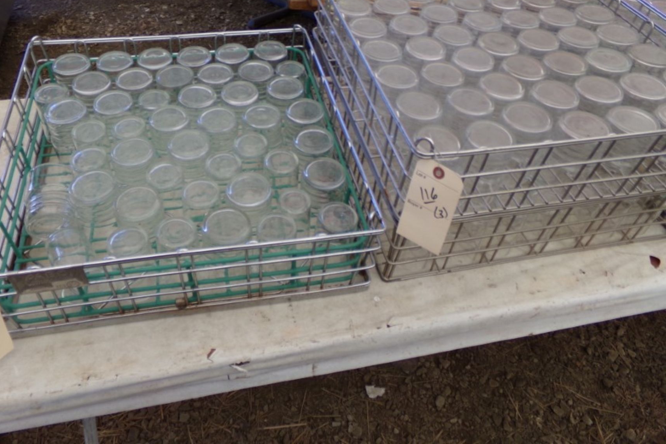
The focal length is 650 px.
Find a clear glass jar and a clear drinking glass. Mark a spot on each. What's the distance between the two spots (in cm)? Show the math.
Clear glass jar: at (94, 198), depth ≈ 88.6 cm
Clear drinking glass: at (250, 195), depth ≈ 88.9 cm
Offset across the image ≈ 21.3 cm
Depth offset = 88.9 - 88.6 = 0.3 cm
Total distance = √(offset across the image² + depth offset²) = √(21.3² + 0.3²) = 21.3 cm
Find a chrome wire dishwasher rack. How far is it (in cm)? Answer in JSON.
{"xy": [152, 272], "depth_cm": 81.7}
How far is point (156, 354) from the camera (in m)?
0.812
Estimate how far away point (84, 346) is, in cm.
81.4
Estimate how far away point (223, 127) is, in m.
0.979
